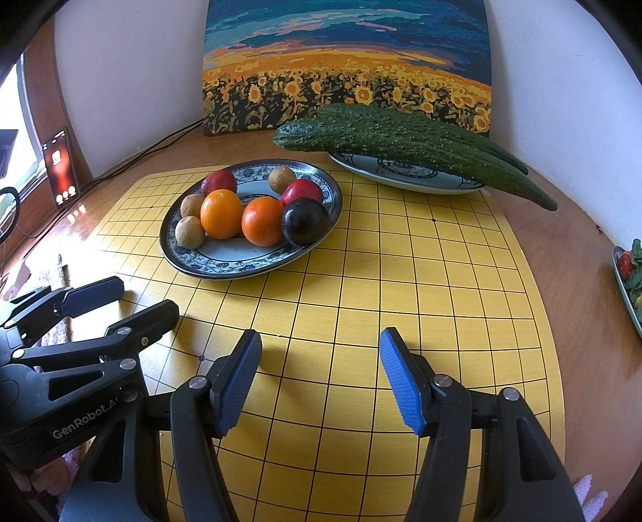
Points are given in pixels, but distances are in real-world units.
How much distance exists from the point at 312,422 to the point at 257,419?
0.088 ft

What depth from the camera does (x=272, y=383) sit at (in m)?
0.112

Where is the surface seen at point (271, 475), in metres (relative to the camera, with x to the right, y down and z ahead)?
(-0.023, 0.094, 0.082)

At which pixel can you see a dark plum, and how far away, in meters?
[305,221], 0.137 meters

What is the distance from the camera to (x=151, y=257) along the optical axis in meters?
0.170

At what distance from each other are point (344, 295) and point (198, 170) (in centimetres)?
24.5

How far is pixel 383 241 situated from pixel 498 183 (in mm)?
121

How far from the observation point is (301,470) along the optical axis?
0.084 metres

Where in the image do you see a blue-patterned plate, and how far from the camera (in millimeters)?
[225,263], 155 millimeters

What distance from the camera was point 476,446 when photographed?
8.2 cm

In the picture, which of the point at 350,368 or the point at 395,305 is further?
the point at 395,305

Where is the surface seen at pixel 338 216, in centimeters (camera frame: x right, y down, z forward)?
(1.1, -3.6, 16.5)

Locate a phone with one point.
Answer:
(60,169)

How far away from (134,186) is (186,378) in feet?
0.989

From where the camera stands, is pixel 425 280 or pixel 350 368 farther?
pixel 425 280

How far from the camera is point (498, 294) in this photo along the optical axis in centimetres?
13.9

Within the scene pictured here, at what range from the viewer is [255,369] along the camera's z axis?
10.4cm

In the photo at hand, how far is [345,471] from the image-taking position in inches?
3.29

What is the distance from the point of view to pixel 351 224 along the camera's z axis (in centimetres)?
18.4

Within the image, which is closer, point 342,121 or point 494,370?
point 494,370
